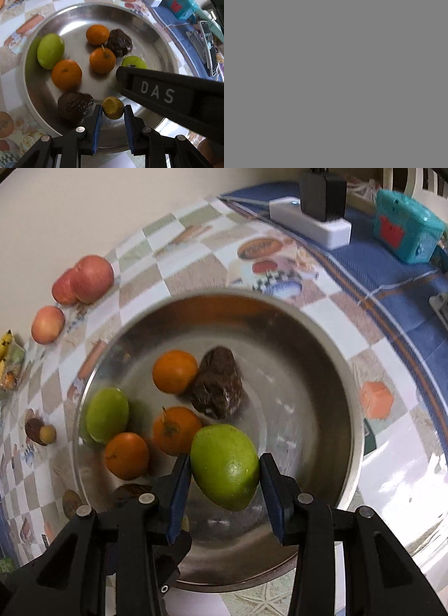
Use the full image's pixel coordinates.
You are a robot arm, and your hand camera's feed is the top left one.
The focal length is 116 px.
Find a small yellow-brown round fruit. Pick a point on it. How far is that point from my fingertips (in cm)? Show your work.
Where the fingertips would meet: at (111, 107), depth ≈ 13.1 cm
Small yellow-brown round fruit: at (113, 107), depth ≈ 11.2 cm
Ahead = object depth - fingertip depth = 11.2 - 13.1 = -1.9 cm
Right of the fingertips ≈ 0.2 cm
Down from the fingertips ≈ -0.5 cm
Total distance = √(ahead² + right² + down²) = √((-1.9)² + 0.2² + (-0.5)²) = 2.0 cm
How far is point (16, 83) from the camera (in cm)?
13.0
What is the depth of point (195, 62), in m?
0.24
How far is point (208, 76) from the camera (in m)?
0.24
